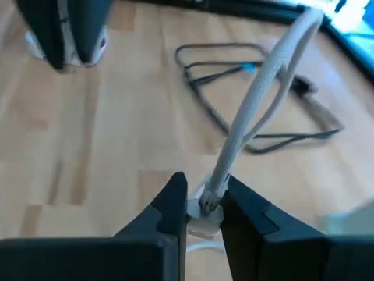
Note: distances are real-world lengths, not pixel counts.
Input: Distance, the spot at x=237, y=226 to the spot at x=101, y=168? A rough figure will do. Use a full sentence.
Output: The actual distance between the spot at x=237, y=226 and the spot at x=101, y=168 is close to 18 cm.
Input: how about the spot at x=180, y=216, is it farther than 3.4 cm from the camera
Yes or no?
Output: Yes
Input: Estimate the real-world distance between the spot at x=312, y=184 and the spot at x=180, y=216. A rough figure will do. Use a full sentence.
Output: Going straight from the spot at x=312, y=184 to the spot at x=180, y=216 covers 25 cm.
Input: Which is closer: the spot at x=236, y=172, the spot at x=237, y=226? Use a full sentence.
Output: Of the spot at x=236, y=172 and the spot at x=237, y=226, the camera is closer to the spot at x=237, y=226.
